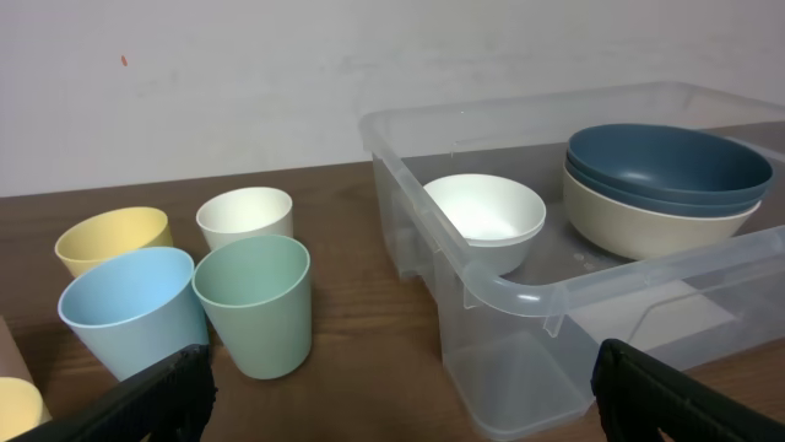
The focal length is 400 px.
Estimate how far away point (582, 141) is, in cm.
41.7
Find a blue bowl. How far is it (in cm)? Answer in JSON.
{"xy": [671, 165], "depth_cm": 41.8}
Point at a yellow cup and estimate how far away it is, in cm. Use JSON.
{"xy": [126, 228], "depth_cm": 33.6}
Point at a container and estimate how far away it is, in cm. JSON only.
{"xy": [691, 305], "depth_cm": 21.8}
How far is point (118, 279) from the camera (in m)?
0.280
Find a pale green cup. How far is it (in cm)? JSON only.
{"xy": [252, 276], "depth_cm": 30.8}
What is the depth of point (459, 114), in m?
0.390
